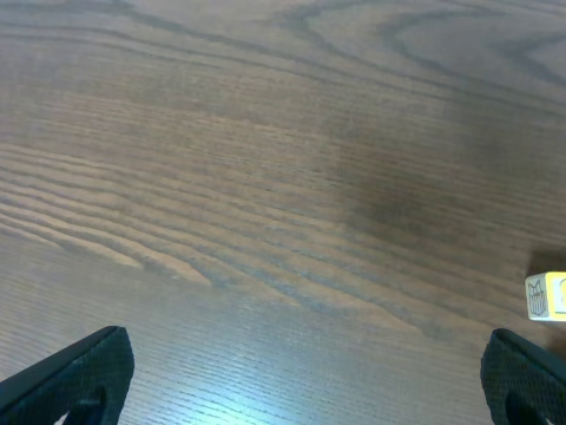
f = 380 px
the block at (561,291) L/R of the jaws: right
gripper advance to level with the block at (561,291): 12.5 cm
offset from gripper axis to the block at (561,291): right by 16.4 cm, then down by 7.8 cm
